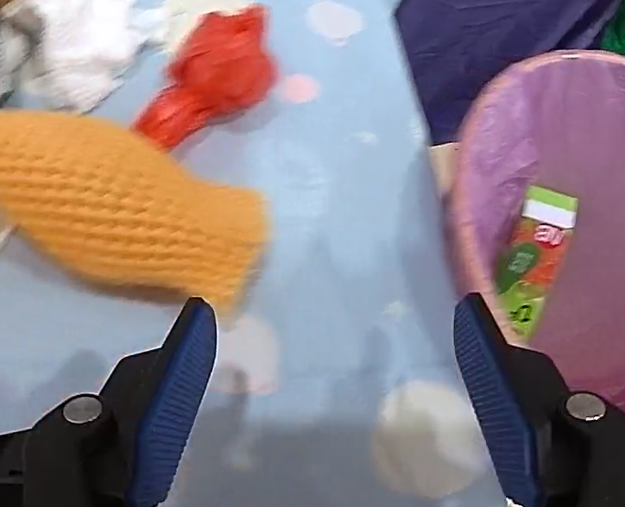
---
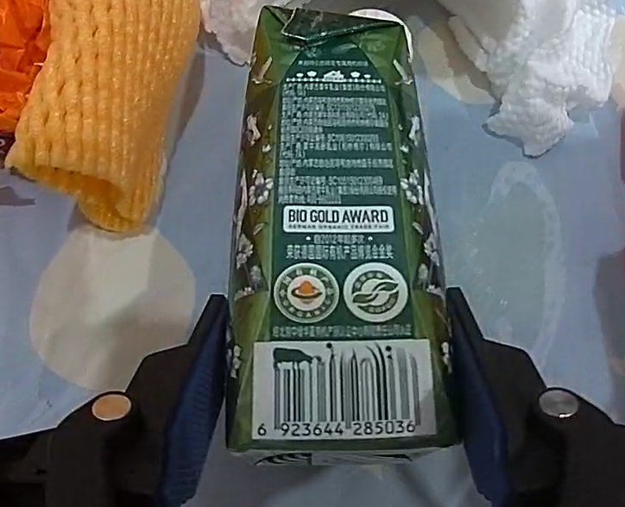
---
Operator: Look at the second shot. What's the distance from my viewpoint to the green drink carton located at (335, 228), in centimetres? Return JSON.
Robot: {"value_cm": 10.8}
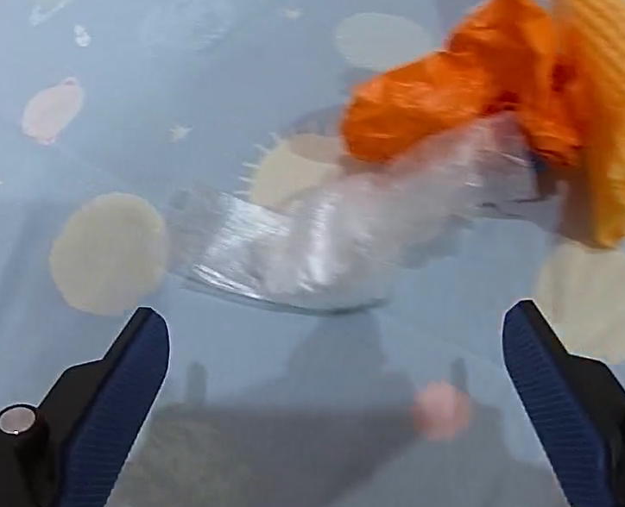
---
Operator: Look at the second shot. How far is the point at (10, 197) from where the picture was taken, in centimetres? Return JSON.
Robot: {"value_cm": 15.9}
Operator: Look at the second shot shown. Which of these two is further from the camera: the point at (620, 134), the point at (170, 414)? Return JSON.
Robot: {"value": "point at (620, 134)"}
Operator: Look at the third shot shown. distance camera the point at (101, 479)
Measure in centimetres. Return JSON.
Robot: {"value_cm": 8.0}
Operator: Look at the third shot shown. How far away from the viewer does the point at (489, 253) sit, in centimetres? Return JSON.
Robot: {"value_cm": 18.9}
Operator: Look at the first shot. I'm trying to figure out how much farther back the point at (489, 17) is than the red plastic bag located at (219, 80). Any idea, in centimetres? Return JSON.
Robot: {"value_cm": 38.7}
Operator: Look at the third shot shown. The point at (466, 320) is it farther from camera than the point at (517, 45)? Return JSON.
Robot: {"value": true}
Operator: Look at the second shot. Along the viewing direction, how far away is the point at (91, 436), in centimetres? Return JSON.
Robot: {"value_cm": 7.2}
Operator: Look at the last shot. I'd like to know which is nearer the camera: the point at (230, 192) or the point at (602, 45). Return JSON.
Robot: {"value": "point at (602, 45)"}
